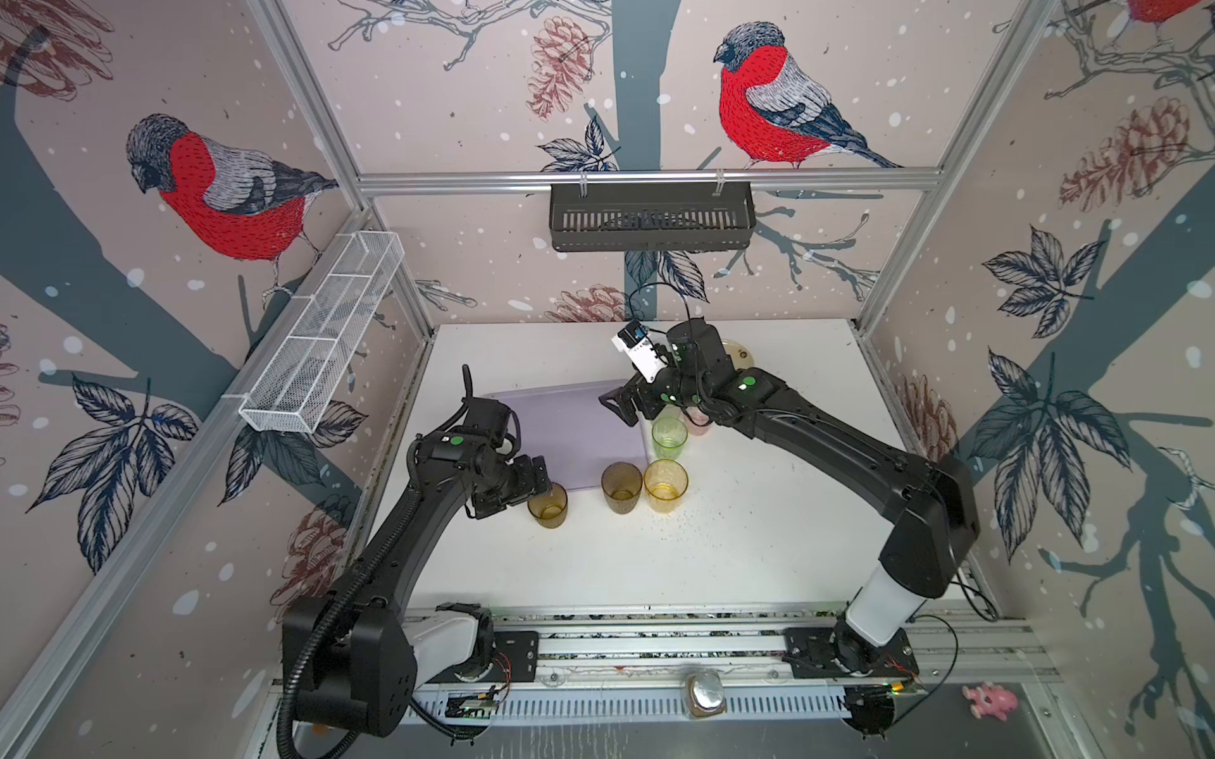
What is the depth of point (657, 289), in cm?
119.3
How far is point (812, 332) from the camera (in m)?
1.216
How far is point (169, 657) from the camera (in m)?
0.583
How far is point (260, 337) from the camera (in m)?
0.715
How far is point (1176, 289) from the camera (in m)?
0.535
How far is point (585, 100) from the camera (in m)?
0.858
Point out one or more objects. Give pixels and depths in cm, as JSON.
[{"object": "amber yellow glass", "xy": [665, 481], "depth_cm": 92.9}, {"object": "pink plush toy", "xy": [989, 699], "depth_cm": 68.3}, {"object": "horizontal aluminium bar", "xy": [550, 181], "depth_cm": 92.6}, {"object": "silver round object", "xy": [703, 697], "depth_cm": 62.3}, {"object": "bright green glass", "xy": [668, 436], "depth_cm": 98.9}, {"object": "white wire mesh shelf", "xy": [320, 329], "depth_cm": 79.7}]
